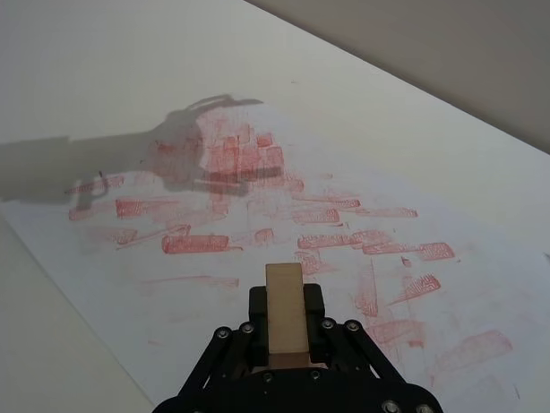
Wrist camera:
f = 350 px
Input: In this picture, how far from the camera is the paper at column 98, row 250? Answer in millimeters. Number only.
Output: 214
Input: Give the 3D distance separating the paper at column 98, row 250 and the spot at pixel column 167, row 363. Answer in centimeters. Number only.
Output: 8.4
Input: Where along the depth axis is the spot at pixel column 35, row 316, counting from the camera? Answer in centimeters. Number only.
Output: 19.4
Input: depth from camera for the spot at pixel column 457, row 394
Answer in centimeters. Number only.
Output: 16.1
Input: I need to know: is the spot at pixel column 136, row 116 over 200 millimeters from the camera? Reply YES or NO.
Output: YES.
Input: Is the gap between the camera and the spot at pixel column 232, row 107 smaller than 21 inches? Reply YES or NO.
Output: YES.
